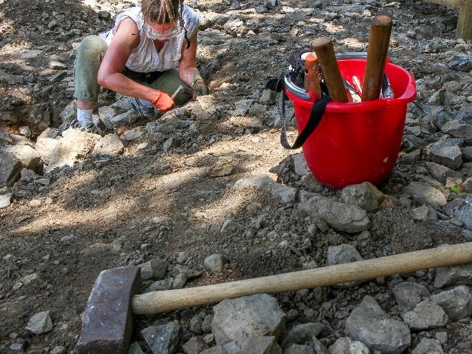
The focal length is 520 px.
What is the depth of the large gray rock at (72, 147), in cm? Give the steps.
Endpoints: (73, 129), (47, 172)
Actual span ≈ 33.8 cm
Span in the image = √((73 - 47)² + (172 - 129)²) = 50 px
Distance = focal length × actual span / span in the image = 520 × 33.8 / 50 = 351.5 cm
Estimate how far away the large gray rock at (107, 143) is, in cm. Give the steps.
Endpoints: (94, 147), (124, 147)
Actual span ≈ 19.8 cm
Span in the image = 124 - 94 = 30 px
Distance = focal length × actual span / span in the image = 520 × 19.8 / 30 = 343.2 cm
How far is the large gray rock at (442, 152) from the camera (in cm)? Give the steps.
Endpoints: (427, 154), (462, 154)
Actual span ≈ 18.7 cm
Span in the image = 462 - 427 = 35 px
Distance = focal length × actual span / span in the image = 520 × 18.7 / 35 = 277.8 cm
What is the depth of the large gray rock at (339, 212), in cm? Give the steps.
Endpoints: (300, 205), (369, 224)
Actual span ≈ 30.4 cm
Span in the image = √((369 - 300)² + (224 - 205)²) = 72 px
Distance = focal length × actual span / span in the image = 520 × 30.4 / 72 = 219.6 cm
